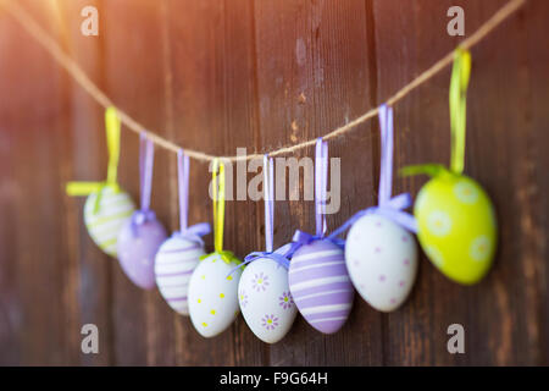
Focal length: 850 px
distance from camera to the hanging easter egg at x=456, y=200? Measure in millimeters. 483 mm
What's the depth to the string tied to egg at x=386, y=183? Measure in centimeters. 54.5 cm
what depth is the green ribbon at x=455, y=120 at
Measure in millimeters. 511 mm
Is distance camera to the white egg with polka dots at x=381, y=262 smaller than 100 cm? Yes
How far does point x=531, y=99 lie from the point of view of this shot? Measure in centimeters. 49.0 cm
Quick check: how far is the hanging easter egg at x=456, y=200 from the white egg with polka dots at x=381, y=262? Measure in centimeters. 6.4 cm
